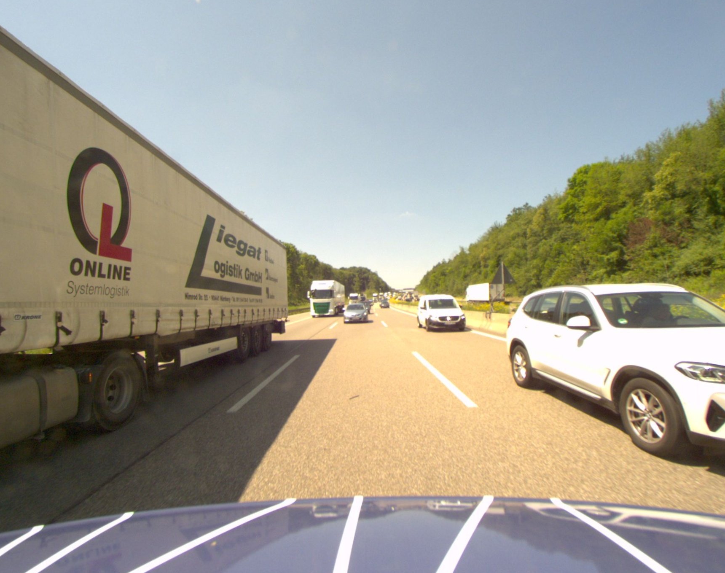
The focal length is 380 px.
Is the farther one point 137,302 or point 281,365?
point 281,365

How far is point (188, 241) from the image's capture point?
6986mm

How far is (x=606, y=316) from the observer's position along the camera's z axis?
6498 mm

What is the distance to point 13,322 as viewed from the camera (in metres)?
3.38

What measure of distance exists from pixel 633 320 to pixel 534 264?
75.7 metres

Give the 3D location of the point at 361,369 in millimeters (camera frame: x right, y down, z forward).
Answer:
(-46, 2054, 9251)

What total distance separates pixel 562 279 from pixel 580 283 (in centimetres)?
264

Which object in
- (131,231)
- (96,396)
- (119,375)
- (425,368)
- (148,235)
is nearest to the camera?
(96,396)

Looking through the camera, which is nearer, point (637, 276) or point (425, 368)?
point (425, 368)

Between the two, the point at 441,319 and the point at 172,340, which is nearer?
the point at 172,340

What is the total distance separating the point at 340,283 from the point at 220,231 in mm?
43094

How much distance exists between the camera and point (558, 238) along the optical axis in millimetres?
71264

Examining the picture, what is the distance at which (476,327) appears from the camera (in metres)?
19.9

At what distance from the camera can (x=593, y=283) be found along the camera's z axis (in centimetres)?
5722

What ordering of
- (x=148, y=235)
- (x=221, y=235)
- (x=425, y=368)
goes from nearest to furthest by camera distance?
(x=148, y=235) → (x=221, y=235) → (x=425, y=368)

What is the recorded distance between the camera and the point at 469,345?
13392 millimetres

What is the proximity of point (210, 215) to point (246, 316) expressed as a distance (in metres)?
3.17

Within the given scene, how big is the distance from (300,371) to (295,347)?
16.8 ft

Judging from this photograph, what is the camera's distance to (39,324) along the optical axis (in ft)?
12.0

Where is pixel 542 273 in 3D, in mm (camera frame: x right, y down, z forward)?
(35010, -2352, 75672)

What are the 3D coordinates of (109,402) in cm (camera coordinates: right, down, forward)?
(-340, 156, 501)

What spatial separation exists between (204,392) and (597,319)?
727 cm

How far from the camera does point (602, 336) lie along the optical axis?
5208 millimetres
